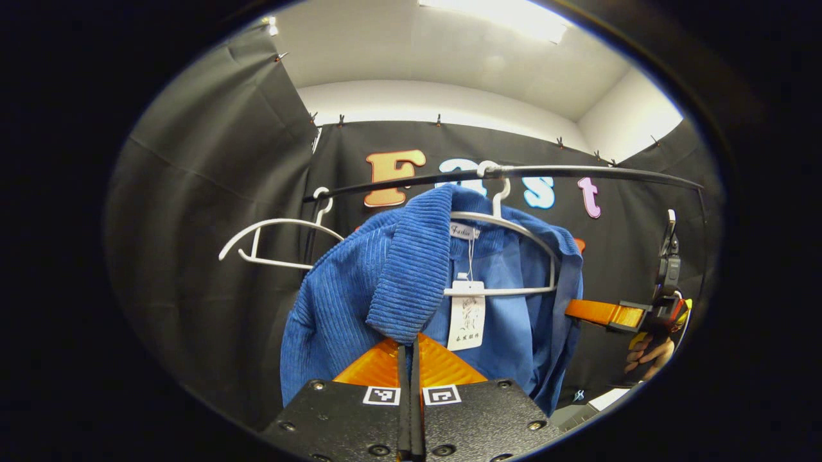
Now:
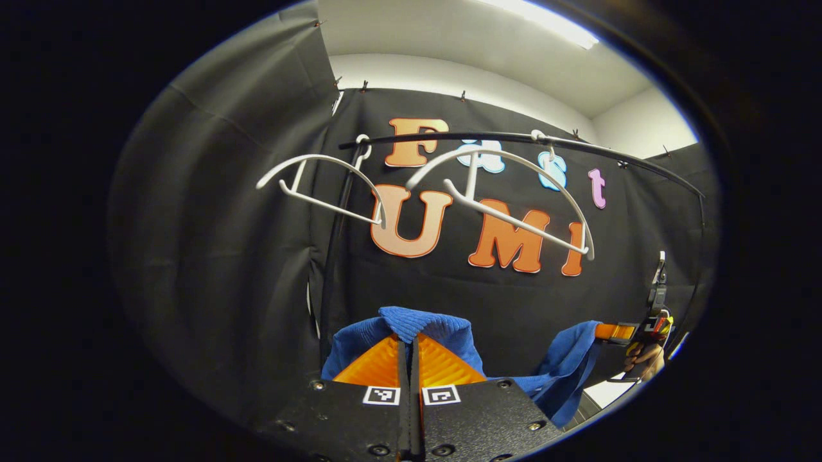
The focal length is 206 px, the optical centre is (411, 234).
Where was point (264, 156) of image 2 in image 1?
[246, 206]
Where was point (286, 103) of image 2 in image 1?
[260, 150]
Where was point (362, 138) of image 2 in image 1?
[321, 192]
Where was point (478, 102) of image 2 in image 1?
[454, 124]
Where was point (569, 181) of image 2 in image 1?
[558, 196]
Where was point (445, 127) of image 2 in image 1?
[422, 158]
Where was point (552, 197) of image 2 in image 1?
[541, 215]
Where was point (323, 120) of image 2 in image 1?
[303, 161]
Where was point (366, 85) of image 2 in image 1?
[342, 119]
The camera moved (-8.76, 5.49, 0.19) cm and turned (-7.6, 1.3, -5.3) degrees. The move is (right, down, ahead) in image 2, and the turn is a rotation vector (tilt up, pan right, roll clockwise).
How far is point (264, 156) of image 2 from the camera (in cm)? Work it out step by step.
Match in image 1: (246, 206)
Lens distortion: too large to triangulate
Depth by eye ≈ 49.4 cm
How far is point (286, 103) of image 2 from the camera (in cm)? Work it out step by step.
Match in image 1: (260, 150)
Lens distortion: too large to triangulate
Depth by eye ≈ 47.5 cm
